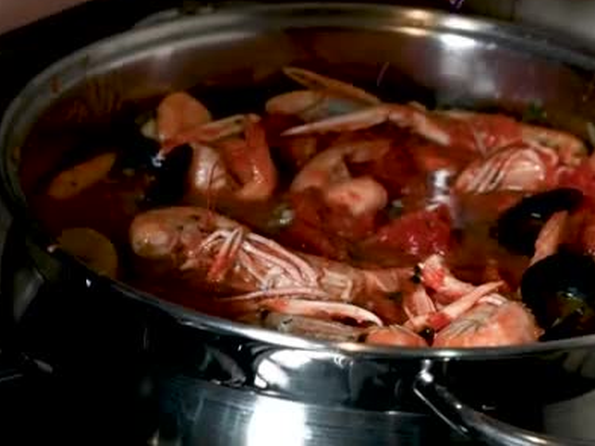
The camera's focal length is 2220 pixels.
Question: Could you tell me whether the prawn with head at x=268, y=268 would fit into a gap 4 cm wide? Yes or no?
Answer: Yes

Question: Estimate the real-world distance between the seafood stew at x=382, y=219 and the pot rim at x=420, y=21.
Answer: ~10.4 cm

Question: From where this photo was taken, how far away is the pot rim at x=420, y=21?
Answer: ~90.2 cm

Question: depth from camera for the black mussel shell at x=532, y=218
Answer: ~83.0 cm

